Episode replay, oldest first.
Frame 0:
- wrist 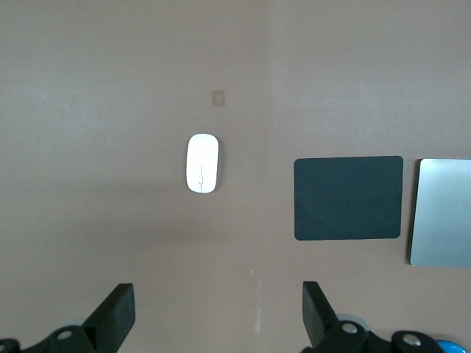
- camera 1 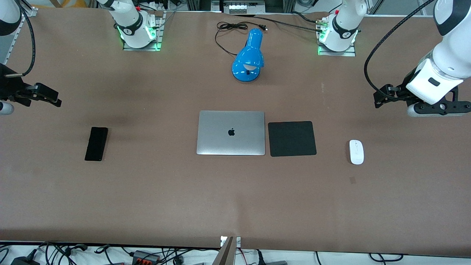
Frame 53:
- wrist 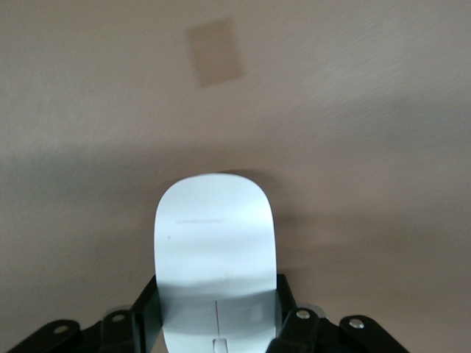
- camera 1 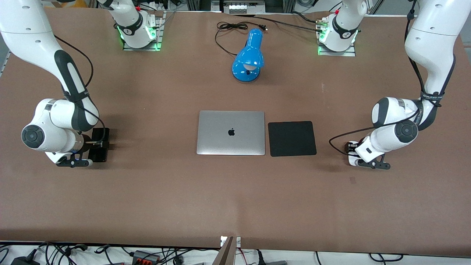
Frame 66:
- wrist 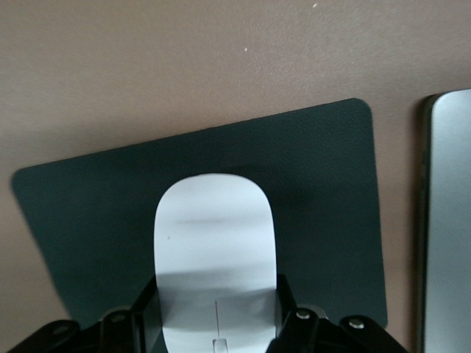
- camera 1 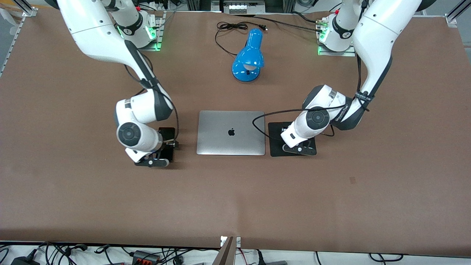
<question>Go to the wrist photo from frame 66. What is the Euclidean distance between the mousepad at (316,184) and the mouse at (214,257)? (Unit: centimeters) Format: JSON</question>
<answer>{"result_cm": 7.1}</answer>
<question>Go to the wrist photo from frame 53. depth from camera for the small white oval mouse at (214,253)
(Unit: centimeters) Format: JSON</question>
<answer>{"result_cm": 14.4}</answer>
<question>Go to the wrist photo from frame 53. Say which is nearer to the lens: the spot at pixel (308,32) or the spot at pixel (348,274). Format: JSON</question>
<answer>{"result": "spot at pixel (308,32)"}</answer>
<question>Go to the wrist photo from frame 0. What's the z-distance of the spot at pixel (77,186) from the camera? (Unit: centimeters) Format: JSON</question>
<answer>{"result_cm": 56.9}</answer>
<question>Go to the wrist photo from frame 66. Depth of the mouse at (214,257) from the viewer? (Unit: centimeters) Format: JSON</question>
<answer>{"result_cm": 14.4}</answer>
